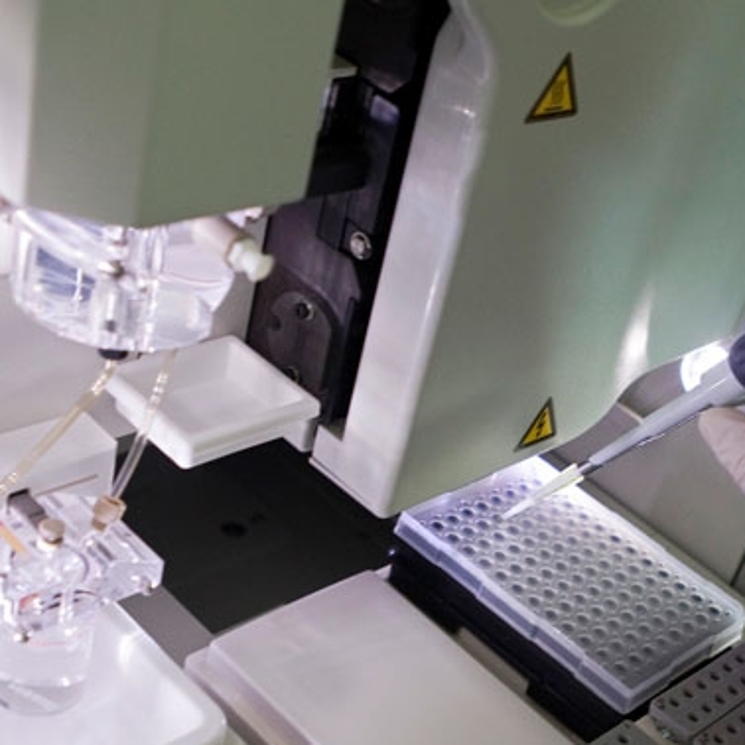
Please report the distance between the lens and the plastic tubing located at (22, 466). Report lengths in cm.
about 80.3 centimeters
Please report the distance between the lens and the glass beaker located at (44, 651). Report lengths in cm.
about 80.6 centimeters
